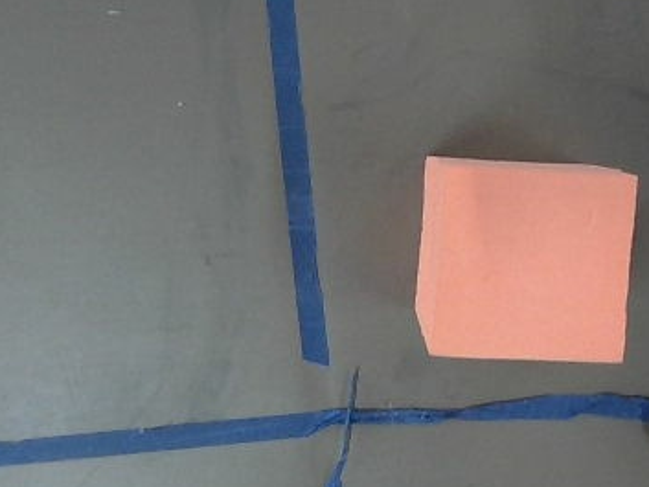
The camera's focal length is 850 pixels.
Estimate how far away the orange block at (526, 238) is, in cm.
26.9
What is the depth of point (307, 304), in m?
0.32
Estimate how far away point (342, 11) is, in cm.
30.4
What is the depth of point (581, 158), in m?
0.32
